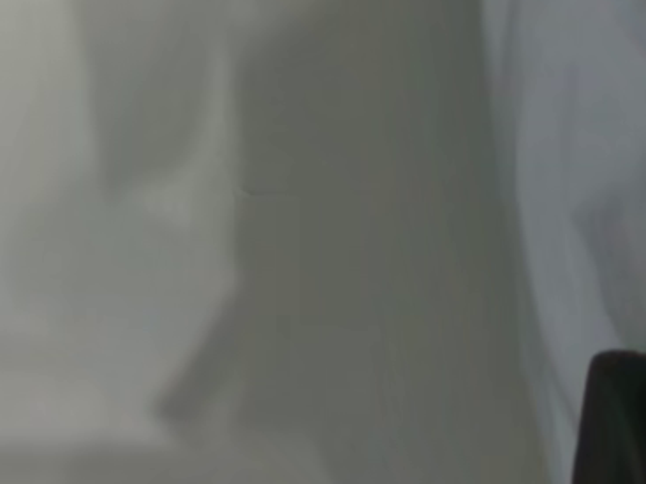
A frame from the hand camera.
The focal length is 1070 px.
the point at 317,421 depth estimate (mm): 244
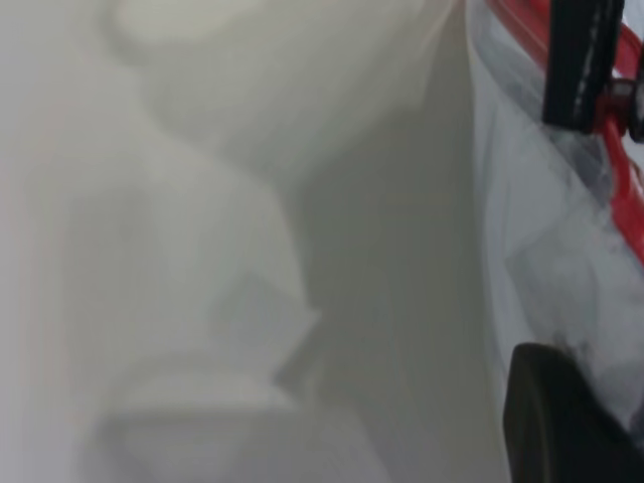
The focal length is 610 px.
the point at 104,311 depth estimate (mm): 230
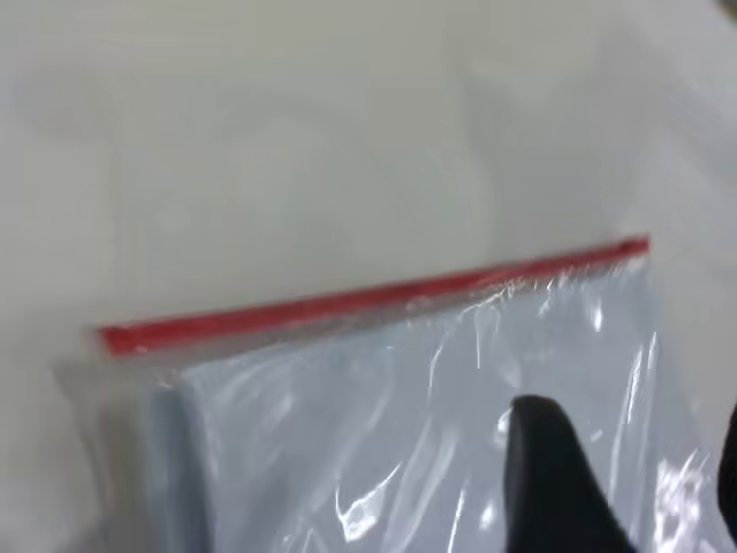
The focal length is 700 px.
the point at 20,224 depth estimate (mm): 244
